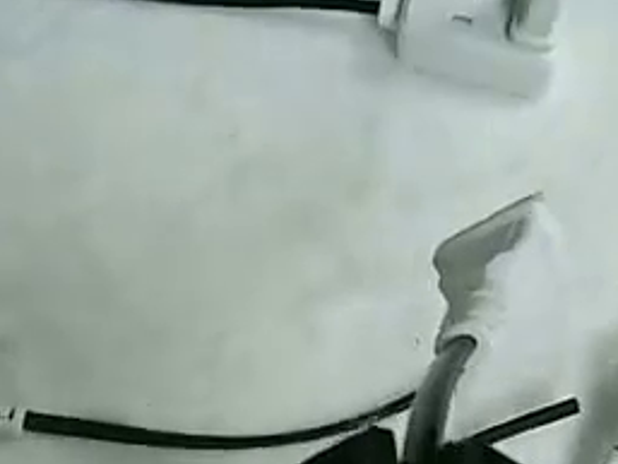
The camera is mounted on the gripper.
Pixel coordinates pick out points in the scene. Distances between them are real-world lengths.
Between the spot at column 441, row 121 and the spot at column 609, row 402, how far is it?

10.2 centimetres.

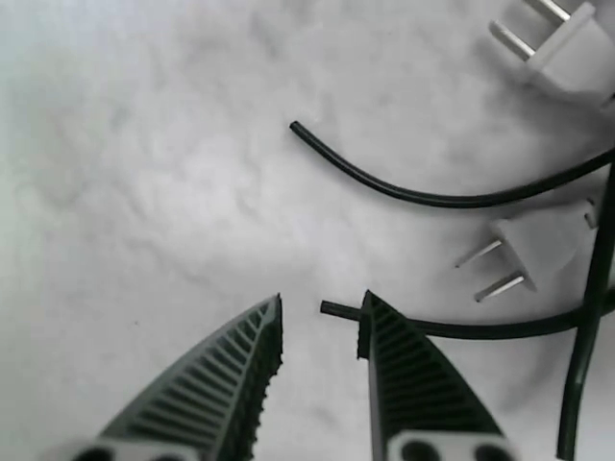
Between the spot at column 153, row 300 and the spot at column 379, row 286, how far is it?

7.3 centimetres.

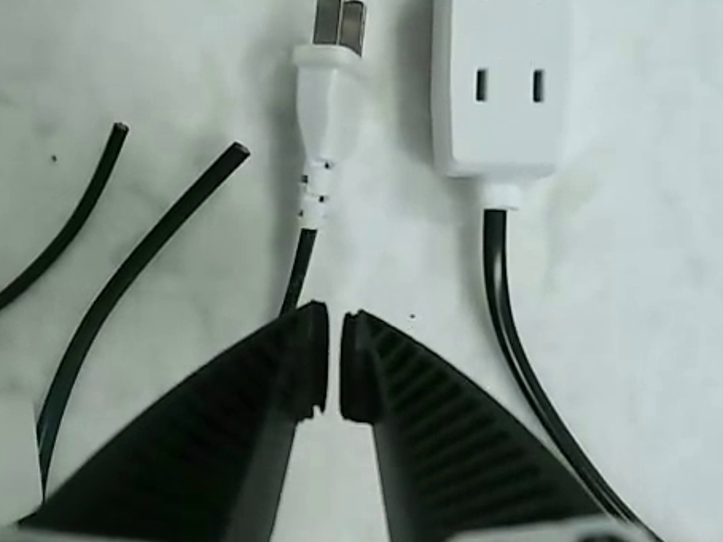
Between the spot at column 126, row 241 and the spot at column 378, row 483, how far is it?

8.5 centimetres.

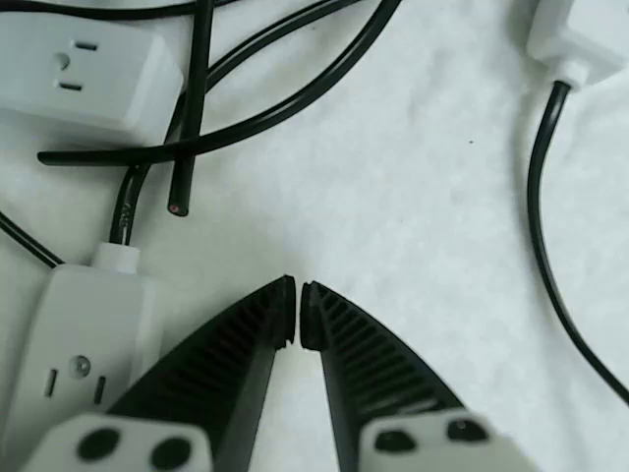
Between the spot at column 217, row 107 and the spot at column 28, row 225, how far is it?

6.6 centimetres.

